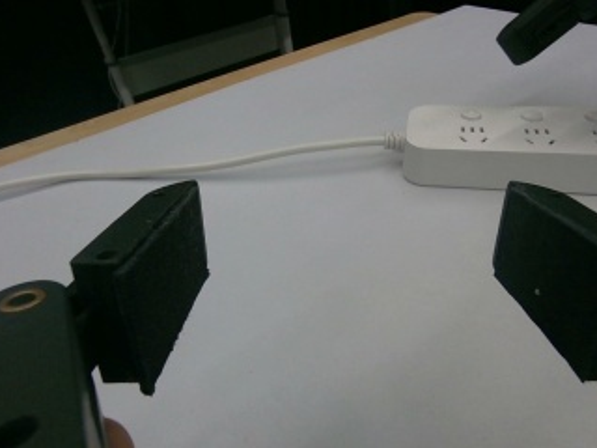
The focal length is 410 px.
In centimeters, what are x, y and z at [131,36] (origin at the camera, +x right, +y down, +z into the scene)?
(-74.5, -84.1, 184.1)

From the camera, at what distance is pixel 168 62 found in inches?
74.45

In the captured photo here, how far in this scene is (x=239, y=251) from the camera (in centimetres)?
25.6

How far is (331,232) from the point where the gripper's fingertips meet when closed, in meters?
0.15

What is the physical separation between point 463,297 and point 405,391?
61 mm

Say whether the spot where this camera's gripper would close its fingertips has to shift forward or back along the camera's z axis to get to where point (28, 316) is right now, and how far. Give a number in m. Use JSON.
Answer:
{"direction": "back", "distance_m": 0.044}

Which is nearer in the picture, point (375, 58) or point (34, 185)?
point (34, 185)

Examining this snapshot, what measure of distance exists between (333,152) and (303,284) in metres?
0.15

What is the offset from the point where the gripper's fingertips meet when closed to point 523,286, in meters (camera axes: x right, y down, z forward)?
(0.038, 0.009, -0.016)

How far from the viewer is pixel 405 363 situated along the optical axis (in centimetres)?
18.0

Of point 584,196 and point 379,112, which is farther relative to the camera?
point 379,112

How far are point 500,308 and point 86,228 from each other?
27.5 centimetres

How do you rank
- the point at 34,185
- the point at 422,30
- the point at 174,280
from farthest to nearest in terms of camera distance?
1. the point at 422,30
2. the point at 34,185
3. the point at 174,280

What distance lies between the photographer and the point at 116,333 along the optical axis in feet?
0.25

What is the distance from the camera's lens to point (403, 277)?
0.22 meters

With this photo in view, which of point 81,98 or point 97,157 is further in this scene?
point 81,98

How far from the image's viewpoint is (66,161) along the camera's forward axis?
0.39 metres

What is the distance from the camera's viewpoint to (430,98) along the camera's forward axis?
1.297 ft

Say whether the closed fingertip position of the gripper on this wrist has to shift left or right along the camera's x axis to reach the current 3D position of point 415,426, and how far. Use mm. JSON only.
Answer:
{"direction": "right", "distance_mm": 30}

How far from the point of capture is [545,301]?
0.288ft

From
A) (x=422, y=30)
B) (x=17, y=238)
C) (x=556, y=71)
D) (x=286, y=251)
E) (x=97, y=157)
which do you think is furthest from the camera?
(x=422, y=30)

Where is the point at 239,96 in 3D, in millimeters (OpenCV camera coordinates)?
(-66, -144, 460)

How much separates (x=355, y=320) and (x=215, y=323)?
0.07 meters

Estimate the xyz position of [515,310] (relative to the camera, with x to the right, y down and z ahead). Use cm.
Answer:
(10.7, 4.3, 19.3)

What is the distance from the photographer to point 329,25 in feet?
6.61

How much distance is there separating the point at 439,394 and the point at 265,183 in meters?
0.20

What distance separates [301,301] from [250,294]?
29 millimetres
